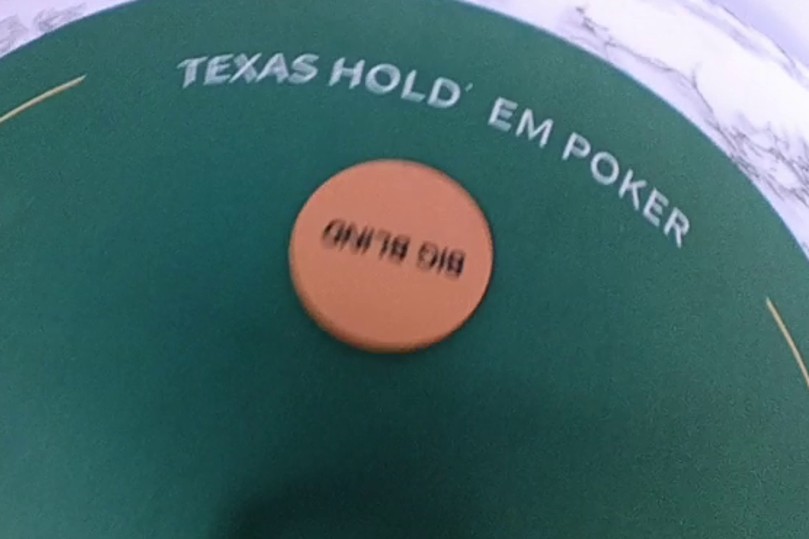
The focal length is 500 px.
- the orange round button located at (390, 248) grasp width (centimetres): 5.0
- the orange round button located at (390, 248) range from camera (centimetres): 12.2
